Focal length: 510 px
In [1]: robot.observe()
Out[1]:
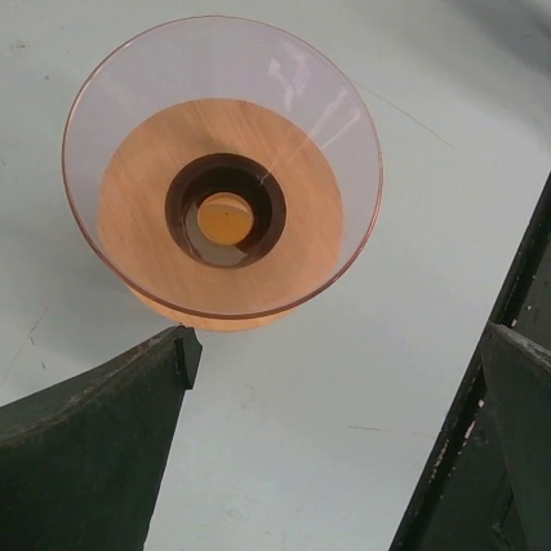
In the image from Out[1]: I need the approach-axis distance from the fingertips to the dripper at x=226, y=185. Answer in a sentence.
Ignoring sideways offset, the dripper at x=226, y=185 is ahead of the fingertips along the tool axis by 126 millimetres.
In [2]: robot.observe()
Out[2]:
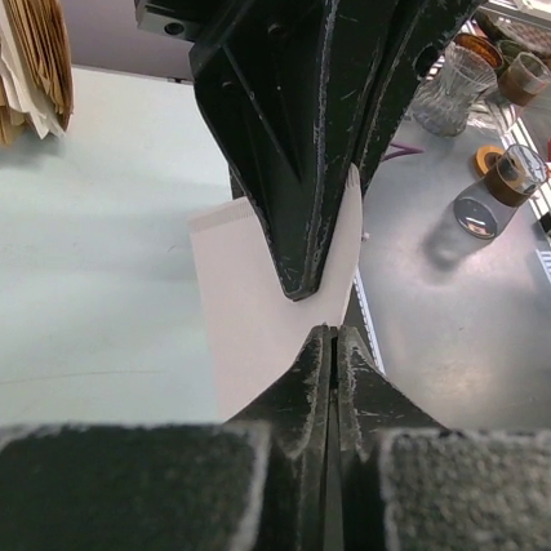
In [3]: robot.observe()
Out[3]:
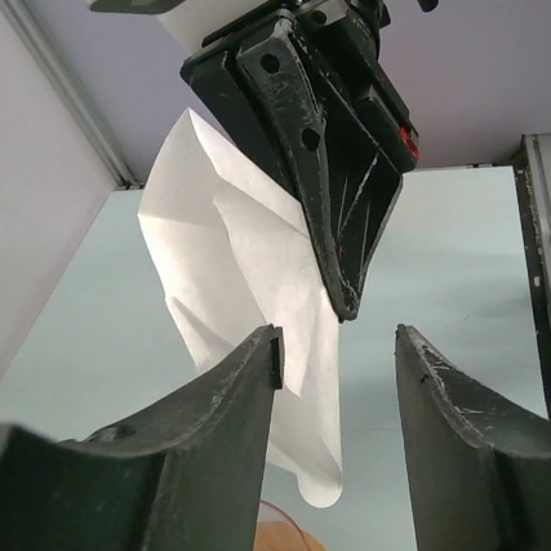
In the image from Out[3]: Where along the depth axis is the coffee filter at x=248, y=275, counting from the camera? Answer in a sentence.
The coffee filter at x=248, y=275 lies at roughly 174 millimetres from the camera.
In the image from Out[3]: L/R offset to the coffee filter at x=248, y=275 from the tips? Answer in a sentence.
Relative to the jaws, the side-to-side position of the coffee filter at x=248, y=275 is 30 millimetres to the left.
